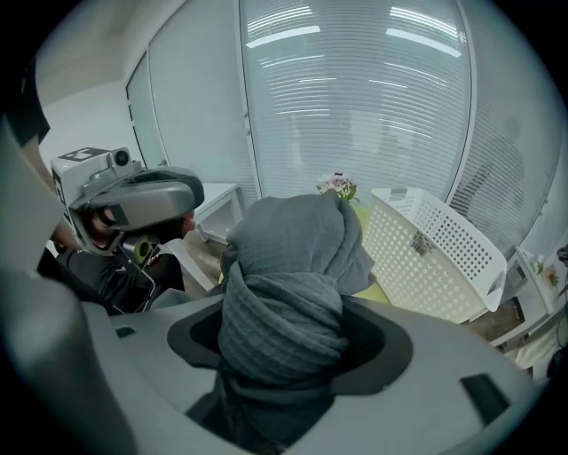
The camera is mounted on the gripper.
Prompt: Need to know the nearer one: pixel (210, 283) or pixel (193, 236). Reply in plain English.
Response: Pixel (210, 283) is nearer the lens.

Prompt: Who's closer to the camera, pixel (212, 112) or pixel (327, 105)? Reply in plain English.
Response: Pixel (327, 105) sits closer.

Prompt: Pixel (240, 191) and pixel (327, 159): which is further from the camera? Reply in plain English.
Response: Pixel (240, 191), by depth.

Prompt: Please report the distance between the lens and pixel (243, 132). Reply in plain English.
Response: About 64.8 cm from the camera.

